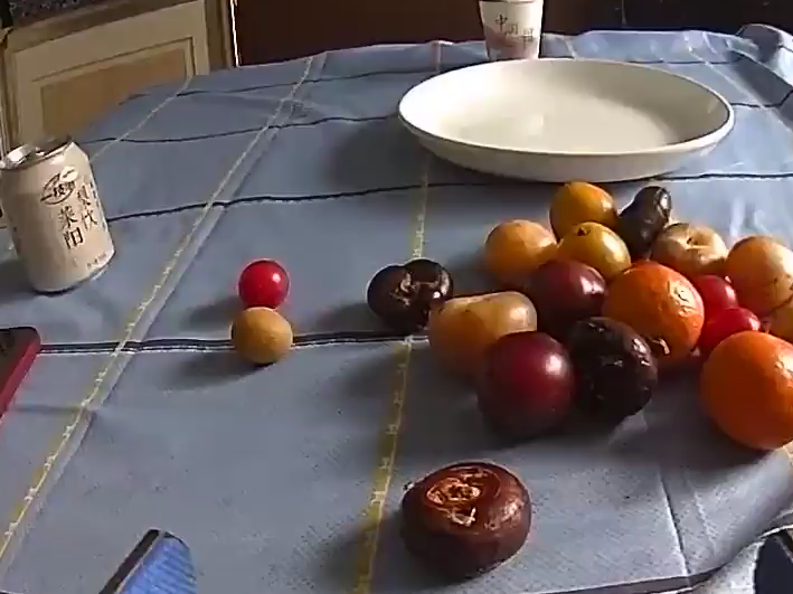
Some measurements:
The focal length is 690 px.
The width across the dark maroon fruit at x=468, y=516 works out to 41 mm.
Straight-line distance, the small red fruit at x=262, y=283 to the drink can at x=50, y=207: 156 mm.
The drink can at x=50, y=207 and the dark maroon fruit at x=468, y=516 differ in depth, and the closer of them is the dark maroon fruit.
